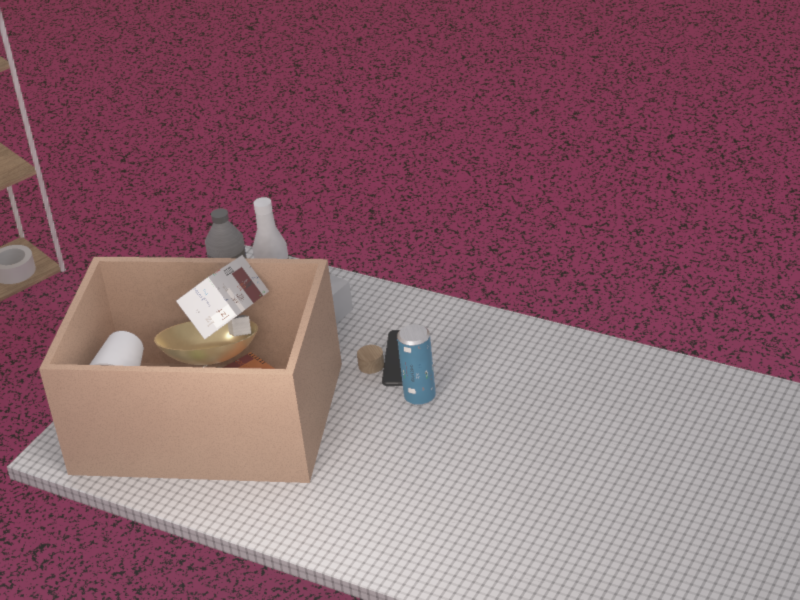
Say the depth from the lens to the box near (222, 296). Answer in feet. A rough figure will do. 9 ft
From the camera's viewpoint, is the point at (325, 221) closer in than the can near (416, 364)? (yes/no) No
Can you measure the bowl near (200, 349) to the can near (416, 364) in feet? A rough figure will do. 1 ft
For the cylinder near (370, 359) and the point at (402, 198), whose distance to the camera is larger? The point at (402, 198)
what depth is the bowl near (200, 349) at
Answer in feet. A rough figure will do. 9 ft
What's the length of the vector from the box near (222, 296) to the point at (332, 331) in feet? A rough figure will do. 1 ft
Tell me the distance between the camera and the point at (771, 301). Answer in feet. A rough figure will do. 14 ft
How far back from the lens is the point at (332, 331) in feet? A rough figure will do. 9 ft
